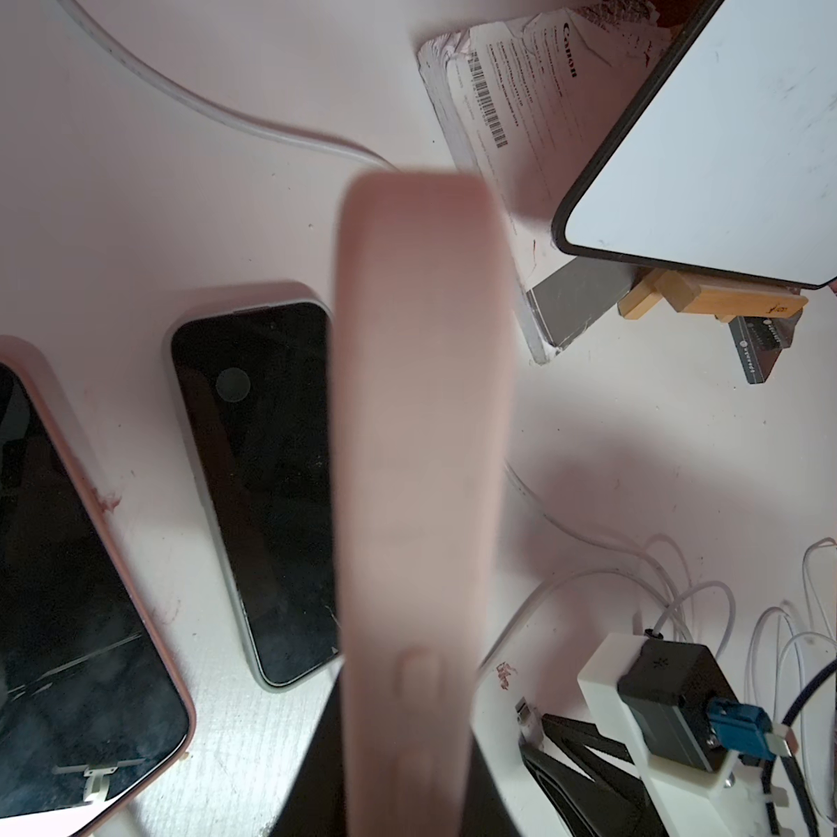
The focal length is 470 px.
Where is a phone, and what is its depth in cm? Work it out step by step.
Position in the image: (250, 358)
Edges: (244, 310), (312, 671)
Size in the image = sqrt((312 - 244)^2 + (671 - 310)^2) = 367 px
Real size ≈ 14.7 cm
Distance from the camera = focal length * real size / size in the image = 470 * 14.7 / 367 = 18.8 cm
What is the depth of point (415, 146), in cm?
25.9
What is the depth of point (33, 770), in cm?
14.8
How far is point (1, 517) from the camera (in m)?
0.148
